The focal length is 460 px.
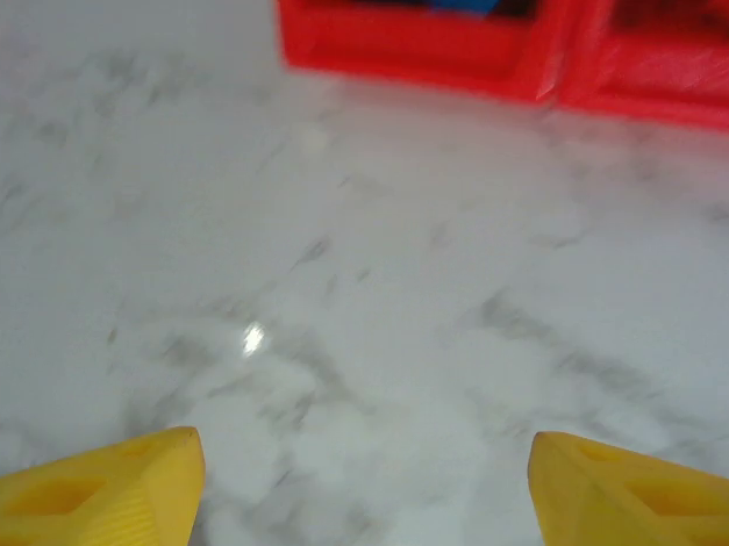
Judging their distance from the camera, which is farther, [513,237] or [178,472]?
[513,237]

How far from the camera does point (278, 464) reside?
0.200m

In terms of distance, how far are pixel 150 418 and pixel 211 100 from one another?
0.560 ft

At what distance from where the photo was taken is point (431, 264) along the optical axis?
8.04 inches

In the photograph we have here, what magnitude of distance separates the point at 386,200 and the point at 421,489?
12.7cm

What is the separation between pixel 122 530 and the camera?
0.065 m

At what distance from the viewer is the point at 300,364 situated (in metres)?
0.208

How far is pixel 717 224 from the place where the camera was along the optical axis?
0.181 metres

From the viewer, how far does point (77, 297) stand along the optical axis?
244 millimetres

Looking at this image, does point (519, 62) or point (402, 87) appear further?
point (402, 87)

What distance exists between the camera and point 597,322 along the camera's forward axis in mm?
183

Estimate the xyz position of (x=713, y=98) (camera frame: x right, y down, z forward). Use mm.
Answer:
(121, -61, 159)

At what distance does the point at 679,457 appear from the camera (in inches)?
6.57

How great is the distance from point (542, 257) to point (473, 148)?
0.060m

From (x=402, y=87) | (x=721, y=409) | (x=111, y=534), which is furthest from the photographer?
(x=402, y=87)

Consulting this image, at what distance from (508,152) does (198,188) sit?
0.157 m

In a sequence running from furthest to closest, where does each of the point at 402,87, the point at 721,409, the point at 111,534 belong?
the point at 402,87 → the point at 721,409 → the point at 111,534

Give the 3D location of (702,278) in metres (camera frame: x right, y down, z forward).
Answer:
(0.133, 0.002, 0.178)

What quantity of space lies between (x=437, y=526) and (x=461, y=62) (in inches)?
7.33

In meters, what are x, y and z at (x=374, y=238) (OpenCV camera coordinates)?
(0.005, -0.016, 0.213)

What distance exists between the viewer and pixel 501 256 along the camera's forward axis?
7.80 inches

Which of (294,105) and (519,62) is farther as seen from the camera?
(294,105)

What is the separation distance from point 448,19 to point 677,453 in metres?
0.186
